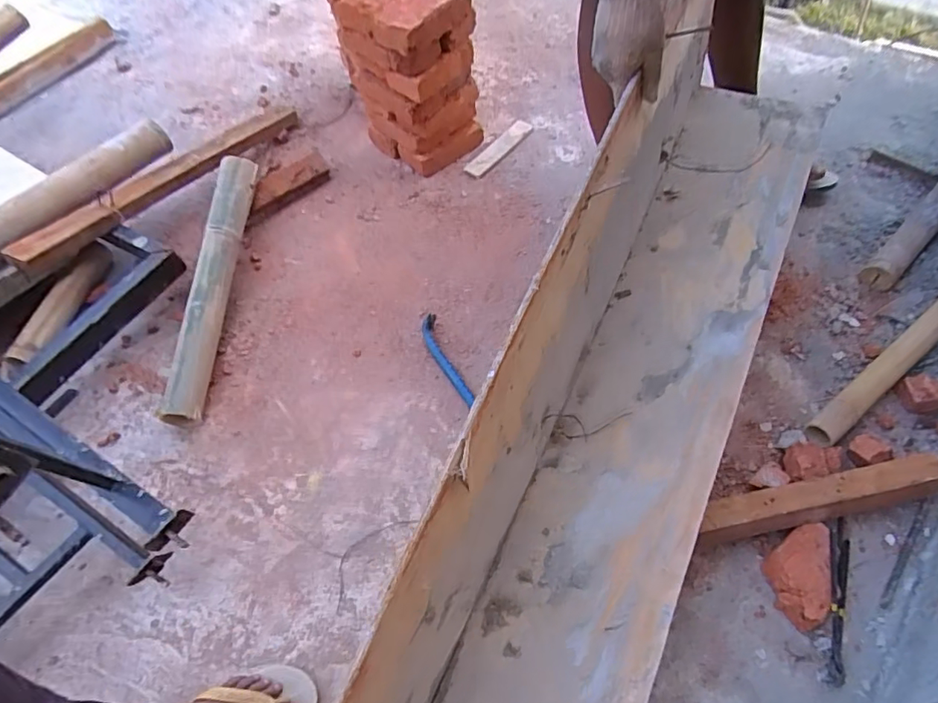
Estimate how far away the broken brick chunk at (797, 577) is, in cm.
80.6
